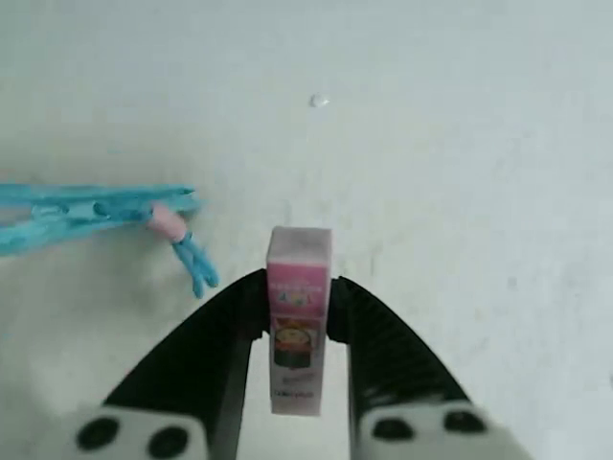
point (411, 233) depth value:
34.8 centimeters
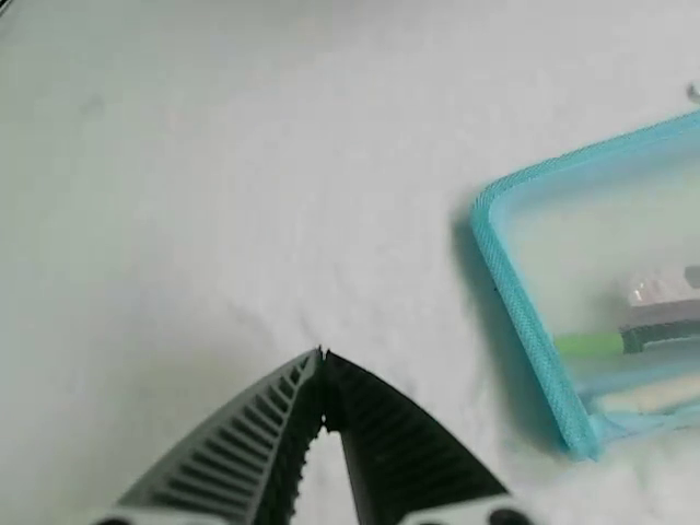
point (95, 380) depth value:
23.7 centimeters
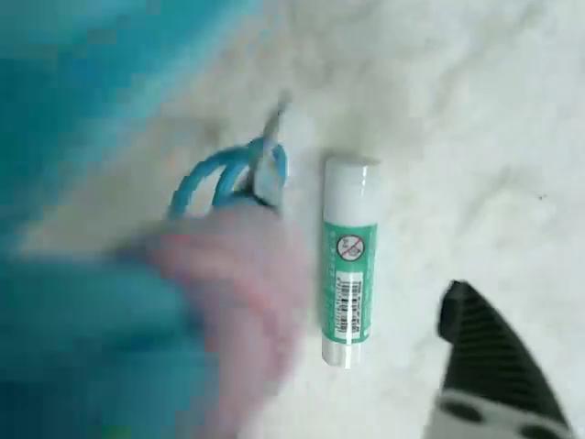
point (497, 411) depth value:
7.4 centimeters
